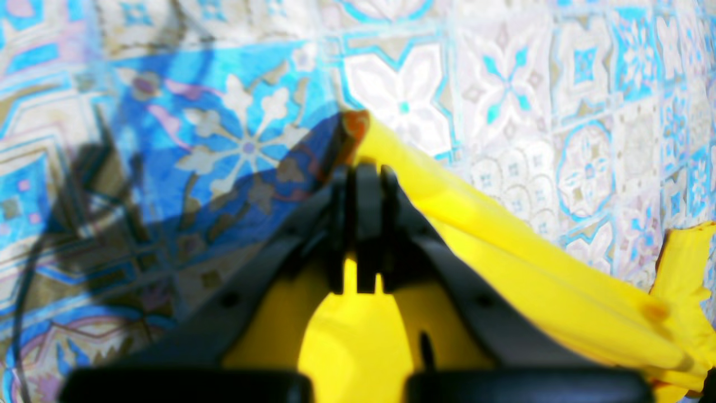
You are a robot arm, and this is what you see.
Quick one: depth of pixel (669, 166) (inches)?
12.8
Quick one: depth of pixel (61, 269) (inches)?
4.6
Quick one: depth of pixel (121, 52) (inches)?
4.7
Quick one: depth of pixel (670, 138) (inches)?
12.5
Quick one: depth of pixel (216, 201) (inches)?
5.5
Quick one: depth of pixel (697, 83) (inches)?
13.0
